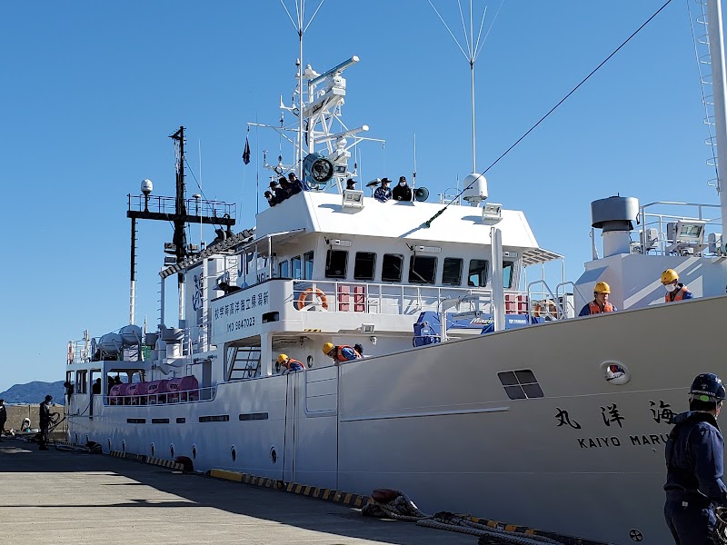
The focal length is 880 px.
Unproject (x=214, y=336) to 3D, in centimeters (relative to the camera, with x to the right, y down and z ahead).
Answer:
(-305, 131, 1812)

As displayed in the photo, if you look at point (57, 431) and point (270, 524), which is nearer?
point (270, 524)

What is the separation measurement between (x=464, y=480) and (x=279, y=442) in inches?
203

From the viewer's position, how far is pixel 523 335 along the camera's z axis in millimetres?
9641

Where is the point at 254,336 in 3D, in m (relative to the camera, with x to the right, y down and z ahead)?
(-2.00, 1.18, 16.25)

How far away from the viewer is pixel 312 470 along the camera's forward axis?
13914 mm

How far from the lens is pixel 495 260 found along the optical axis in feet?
34.6

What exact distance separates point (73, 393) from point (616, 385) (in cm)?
2471

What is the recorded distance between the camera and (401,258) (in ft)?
54.5

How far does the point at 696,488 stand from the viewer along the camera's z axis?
16.9ft

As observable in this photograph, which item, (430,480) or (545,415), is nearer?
(545,415)

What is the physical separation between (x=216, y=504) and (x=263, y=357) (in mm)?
3941

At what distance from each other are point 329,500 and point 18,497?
4461 millimetres

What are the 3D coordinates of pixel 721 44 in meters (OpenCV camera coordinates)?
(4.21, -2.69, 10.40)

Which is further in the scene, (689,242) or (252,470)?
(252,470)

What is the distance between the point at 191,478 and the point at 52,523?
6.87m

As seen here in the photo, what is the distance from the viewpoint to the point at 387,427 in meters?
12.0

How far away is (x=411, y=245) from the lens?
16.7m

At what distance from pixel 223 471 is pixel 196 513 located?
19.2 feet

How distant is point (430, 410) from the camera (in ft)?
36.4

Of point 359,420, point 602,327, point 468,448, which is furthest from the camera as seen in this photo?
point 359,420

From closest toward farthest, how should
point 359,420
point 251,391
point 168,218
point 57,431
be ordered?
point 359,420
point 251,391
point 168,218
point 57,431

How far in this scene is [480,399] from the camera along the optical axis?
1028 cm
